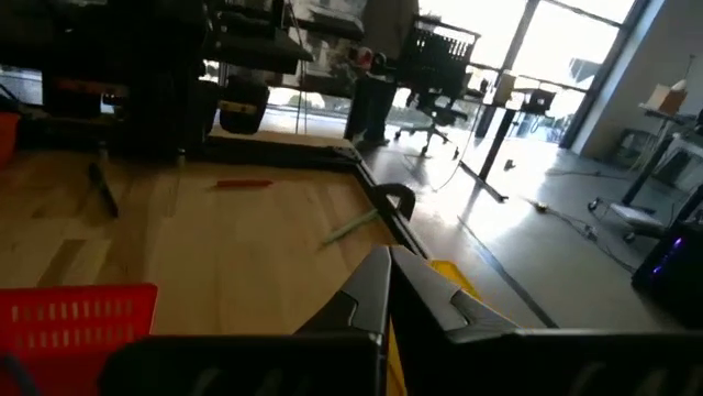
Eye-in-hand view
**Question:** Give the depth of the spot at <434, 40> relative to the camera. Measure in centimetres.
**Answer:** Maybe 224.5 cm.

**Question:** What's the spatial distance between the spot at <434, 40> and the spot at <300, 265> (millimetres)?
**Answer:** About 2183 mm, straight-line.

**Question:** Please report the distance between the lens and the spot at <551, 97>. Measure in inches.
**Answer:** The spot at <551, 97> sits about 107.0 in away.

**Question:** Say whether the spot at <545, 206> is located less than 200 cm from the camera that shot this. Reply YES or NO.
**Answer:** NO

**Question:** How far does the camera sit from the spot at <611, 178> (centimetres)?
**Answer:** Maybe 440.6 cm.

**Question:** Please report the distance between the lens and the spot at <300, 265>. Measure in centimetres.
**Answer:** Looks like 43.7 cm.

